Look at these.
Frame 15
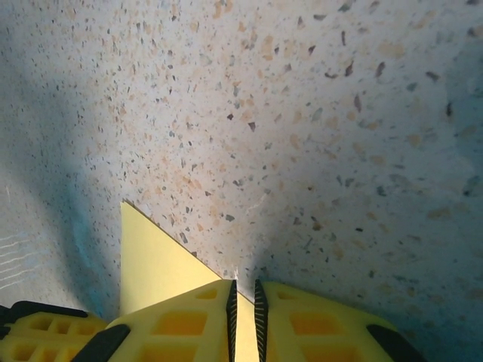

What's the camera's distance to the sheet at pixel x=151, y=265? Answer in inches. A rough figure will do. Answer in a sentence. The depth is 5 inches.
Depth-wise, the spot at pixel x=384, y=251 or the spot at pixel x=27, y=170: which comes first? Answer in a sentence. That's the spot at pixel x=384, y=251.
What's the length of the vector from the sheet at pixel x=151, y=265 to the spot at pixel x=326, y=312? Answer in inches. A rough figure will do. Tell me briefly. ~4 inches
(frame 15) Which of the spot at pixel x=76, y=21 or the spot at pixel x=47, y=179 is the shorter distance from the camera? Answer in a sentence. Pretty sure it's the spot at pixel x=76, y=21.
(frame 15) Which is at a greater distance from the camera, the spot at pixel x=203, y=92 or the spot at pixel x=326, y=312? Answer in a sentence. That would be the spot at pixel x=203, y=92.
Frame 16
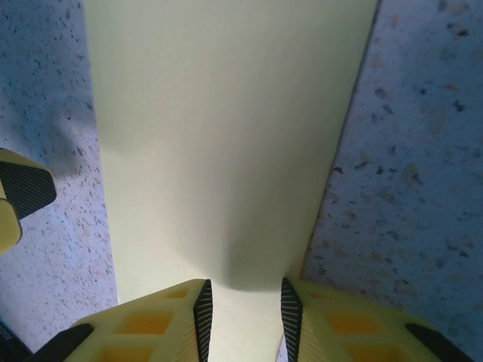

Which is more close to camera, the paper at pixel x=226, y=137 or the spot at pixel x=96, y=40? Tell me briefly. The paper at pixel x=226, y=137, it seems.
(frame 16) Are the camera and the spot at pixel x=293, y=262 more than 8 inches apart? Nope.
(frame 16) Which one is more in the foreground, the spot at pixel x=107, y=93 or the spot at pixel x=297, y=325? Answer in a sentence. The spot at pixel x=297, y=325 sits closer.
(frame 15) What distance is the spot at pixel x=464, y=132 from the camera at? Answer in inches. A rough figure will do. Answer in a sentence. Its depth is about 2 inches.
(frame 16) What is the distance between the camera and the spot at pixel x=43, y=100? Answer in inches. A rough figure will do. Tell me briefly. About 6 inches.
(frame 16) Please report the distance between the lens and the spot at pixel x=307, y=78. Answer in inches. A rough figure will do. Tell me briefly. Approximately 3 inches.
